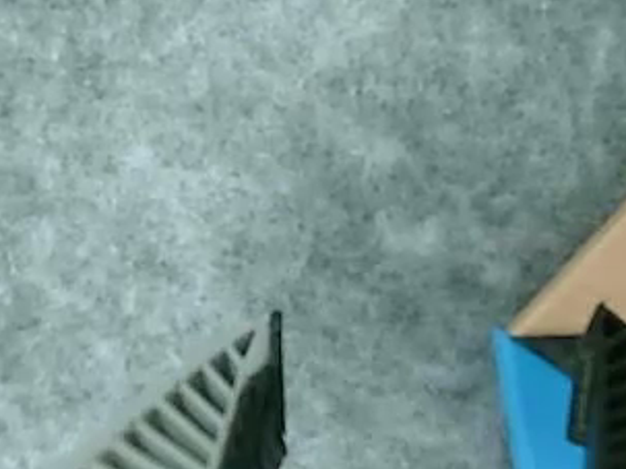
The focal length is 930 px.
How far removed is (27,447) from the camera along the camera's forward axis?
14.5 cm

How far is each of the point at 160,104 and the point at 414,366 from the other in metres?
0.054

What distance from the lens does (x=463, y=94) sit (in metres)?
0.134

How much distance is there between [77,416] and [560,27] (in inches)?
3.61

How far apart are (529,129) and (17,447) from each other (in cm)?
9.0

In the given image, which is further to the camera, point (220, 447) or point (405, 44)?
point (405, 44)

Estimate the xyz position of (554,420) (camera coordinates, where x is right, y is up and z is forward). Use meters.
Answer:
(0.034, -0.026, 0.131)

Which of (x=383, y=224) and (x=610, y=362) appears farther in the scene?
(x=383, y=224)

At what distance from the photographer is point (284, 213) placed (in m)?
0.138

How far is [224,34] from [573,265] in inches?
2.35

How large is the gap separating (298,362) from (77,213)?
39mm

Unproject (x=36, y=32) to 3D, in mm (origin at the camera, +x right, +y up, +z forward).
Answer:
(-39, 29, 137)

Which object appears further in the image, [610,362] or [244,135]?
[244,135]

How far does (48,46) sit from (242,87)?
0.092 ft

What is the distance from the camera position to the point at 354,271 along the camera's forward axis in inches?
5.44

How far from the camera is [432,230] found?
137 mm

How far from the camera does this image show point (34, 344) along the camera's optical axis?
0.468 feet

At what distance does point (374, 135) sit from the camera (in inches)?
5.34

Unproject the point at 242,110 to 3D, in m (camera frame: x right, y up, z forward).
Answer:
(-0.010, 0.018, 0.137)

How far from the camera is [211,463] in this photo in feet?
0.309

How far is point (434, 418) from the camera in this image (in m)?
0.140
